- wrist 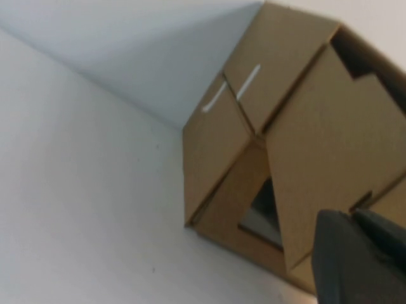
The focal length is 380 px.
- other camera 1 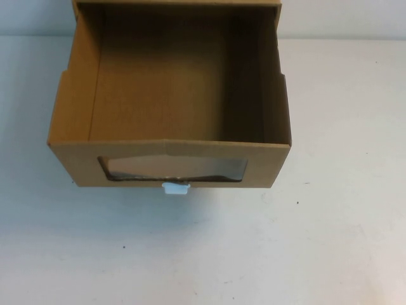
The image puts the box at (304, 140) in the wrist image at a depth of 0.362 meters.
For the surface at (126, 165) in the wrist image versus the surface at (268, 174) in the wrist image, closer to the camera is the surface at (268, 174) in the wrist image.
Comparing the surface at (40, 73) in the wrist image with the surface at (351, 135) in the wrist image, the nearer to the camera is the surface at (351, 135) in the wrist image.
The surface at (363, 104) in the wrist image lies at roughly 0.309 meters from the camera.
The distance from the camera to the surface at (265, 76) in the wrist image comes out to 0.503 meters.
